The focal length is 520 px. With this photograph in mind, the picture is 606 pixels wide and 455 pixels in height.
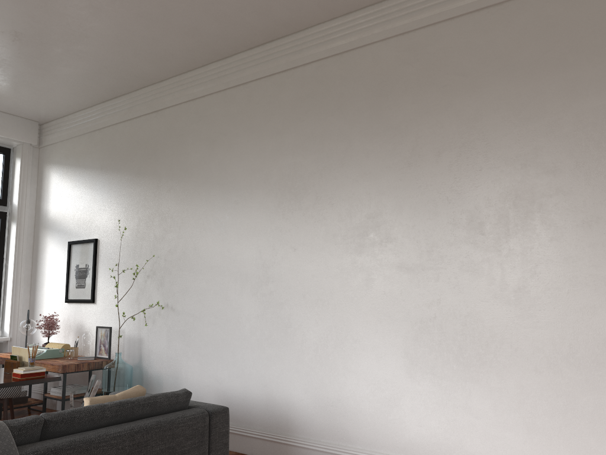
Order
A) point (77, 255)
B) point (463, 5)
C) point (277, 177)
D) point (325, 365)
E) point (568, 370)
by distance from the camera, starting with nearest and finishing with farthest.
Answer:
point (568, 370), point (463, 5), point (325, 365), point (277, 177), point (77, 255)

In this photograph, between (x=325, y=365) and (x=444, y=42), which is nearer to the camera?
(x=444, y=42)

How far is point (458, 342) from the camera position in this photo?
3.88m

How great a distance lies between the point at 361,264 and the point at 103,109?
4.37m

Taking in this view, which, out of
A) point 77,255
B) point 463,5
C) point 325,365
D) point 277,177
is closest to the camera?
point 463,5

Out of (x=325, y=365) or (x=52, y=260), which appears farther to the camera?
(x=52, y=260)

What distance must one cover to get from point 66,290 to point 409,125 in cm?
506

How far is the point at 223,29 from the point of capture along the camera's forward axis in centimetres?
502

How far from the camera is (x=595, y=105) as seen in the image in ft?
11.5

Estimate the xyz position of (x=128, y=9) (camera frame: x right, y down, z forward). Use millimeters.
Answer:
(-1555, -2041, 4665)

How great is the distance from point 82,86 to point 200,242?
2.58m

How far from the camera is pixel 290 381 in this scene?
186 inches

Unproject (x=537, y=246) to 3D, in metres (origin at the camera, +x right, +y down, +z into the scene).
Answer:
(1.62, 0.05, 3.63)

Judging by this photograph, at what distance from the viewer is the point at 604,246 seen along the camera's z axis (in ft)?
11.1

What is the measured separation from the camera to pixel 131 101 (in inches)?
256

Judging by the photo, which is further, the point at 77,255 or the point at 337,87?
the point at 77,255

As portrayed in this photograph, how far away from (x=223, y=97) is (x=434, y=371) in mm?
3508

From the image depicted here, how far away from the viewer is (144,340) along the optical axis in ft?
19.6

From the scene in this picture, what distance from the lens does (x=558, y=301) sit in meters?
3.52

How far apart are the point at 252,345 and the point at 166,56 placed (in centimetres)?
316

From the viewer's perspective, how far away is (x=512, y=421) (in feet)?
11.8

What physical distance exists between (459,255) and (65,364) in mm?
4203

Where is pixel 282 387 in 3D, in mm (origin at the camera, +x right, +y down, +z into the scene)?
(-186, 1353, 4778)
